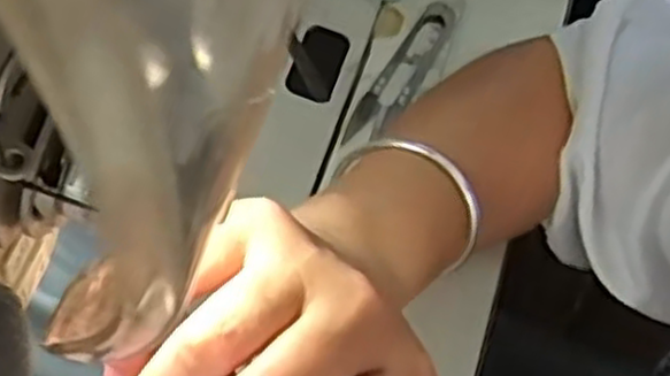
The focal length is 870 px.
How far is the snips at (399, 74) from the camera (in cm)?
52.5
